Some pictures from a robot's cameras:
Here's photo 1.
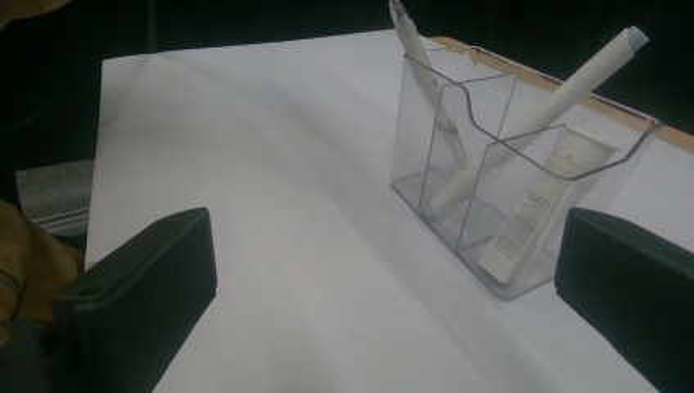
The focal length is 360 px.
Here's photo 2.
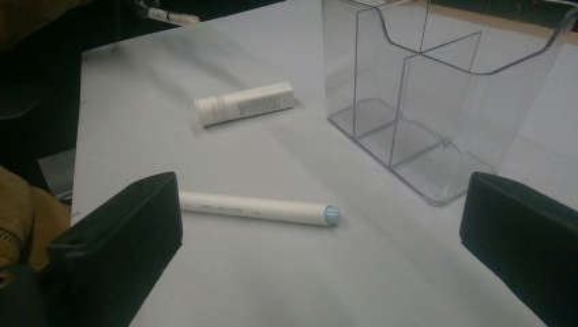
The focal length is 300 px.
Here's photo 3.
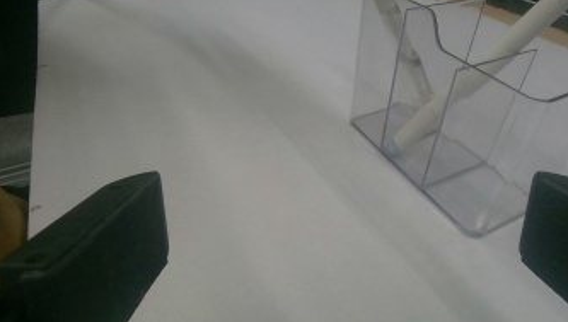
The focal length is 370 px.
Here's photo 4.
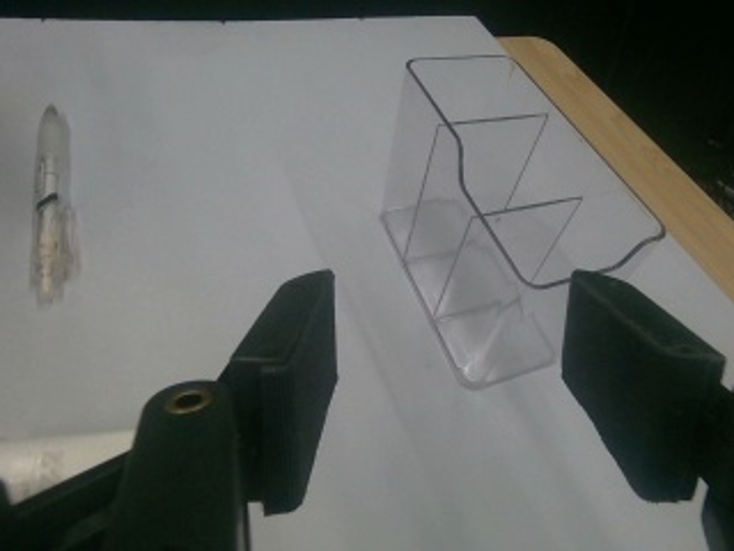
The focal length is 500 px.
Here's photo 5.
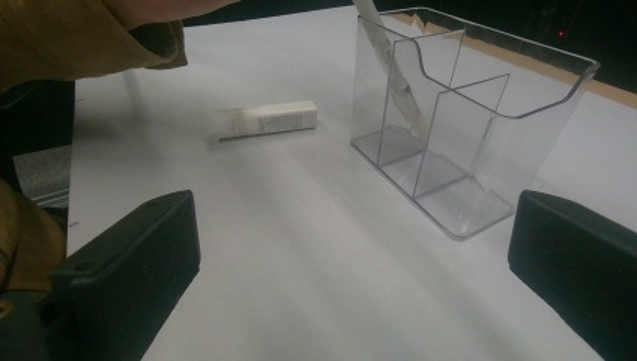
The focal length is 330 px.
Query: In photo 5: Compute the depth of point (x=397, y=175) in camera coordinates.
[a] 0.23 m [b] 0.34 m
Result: a
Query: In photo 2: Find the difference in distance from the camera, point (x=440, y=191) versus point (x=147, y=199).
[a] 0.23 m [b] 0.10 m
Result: b
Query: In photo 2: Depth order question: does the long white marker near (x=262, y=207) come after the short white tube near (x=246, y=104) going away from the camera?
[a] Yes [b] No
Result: b
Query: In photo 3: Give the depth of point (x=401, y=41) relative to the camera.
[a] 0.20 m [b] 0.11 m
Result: a
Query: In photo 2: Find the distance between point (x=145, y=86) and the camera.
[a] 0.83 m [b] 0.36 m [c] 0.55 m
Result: b
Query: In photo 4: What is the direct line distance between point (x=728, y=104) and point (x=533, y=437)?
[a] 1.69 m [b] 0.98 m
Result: a
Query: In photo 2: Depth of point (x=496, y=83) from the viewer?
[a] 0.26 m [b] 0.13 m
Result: b
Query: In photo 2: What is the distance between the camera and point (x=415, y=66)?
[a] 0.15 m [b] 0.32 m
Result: a
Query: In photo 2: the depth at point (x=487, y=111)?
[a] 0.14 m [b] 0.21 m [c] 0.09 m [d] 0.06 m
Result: a
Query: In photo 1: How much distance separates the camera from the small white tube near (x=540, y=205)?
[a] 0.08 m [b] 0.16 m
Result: b
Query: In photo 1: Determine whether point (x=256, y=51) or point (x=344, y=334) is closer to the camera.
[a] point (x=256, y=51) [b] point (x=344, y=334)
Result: b
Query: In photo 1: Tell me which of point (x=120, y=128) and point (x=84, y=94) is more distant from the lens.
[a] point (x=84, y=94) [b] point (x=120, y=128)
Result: a
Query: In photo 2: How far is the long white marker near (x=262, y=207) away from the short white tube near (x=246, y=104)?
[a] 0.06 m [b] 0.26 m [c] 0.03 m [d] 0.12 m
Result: d
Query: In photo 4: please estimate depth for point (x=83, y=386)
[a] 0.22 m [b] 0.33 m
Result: a
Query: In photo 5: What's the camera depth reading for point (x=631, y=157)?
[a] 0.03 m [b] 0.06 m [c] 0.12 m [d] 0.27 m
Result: d
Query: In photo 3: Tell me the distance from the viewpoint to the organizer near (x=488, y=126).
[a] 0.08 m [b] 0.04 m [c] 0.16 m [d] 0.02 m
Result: c
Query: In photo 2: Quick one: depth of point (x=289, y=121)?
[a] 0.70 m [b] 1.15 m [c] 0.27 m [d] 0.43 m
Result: c
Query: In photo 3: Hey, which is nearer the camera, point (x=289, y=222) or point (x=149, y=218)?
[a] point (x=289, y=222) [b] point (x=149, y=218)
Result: b
